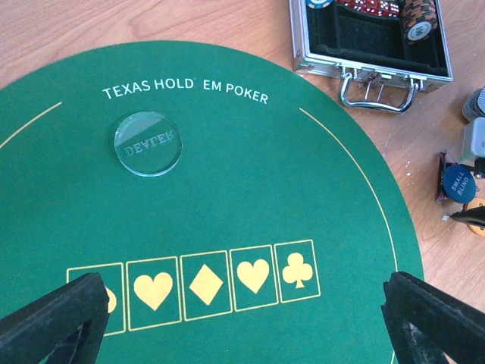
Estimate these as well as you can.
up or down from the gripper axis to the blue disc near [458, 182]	Down.
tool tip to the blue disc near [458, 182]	37.1 cm.
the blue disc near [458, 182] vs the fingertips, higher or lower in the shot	Higher.
